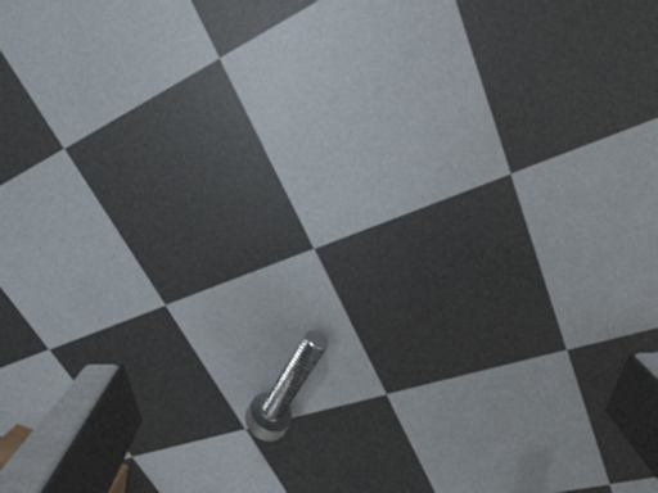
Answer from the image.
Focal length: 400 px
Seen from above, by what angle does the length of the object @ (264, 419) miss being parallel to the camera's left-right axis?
62°.
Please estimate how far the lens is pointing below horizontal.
66°.
